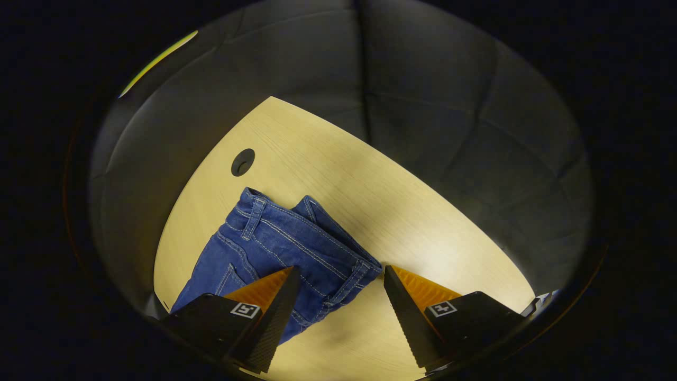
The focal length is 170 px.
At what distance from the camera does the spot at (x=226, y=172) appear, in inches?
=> 10.4 inches
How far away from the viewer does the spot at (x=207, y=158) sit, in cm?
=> 29.1 centimeters
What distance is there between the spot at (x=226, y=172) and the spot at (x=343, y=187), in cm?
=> 22.5 centimeters
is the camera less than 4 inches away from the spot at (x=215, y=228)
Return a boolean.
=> False
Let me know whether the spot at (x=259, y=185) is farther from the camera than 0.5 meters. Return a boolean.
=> False
